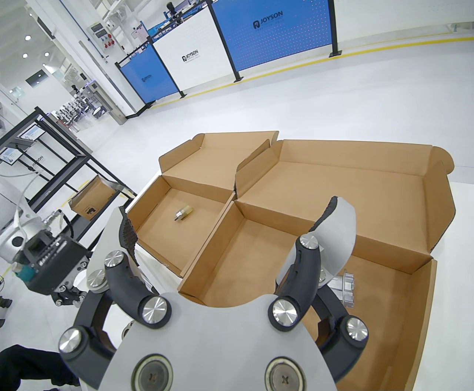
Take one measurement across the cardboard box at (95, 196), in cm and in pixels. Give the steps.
Real span: about 20.4 cm
Endpoints: (85, 186), (104, 205)
Span in pixels = sqrt((104 - 85)^2 + (205 - 186)^2) = 27 px
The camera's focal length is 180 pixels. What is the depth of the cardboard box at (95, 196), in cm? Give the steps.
Distance from the camera = focal length * real span / span in pixels = 180 * 20.4 / 27 = 136.0 cm
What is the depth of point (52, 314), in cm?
131.5
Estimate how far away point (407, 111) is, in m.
1.192
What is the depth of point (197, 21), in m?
2.630
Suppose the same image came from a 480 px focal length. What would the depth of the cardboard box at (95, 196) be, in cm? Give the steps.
Distance from the camera = focal length * real span / span in pixels = 480 * 20.4 / 27 = 362.7 cm
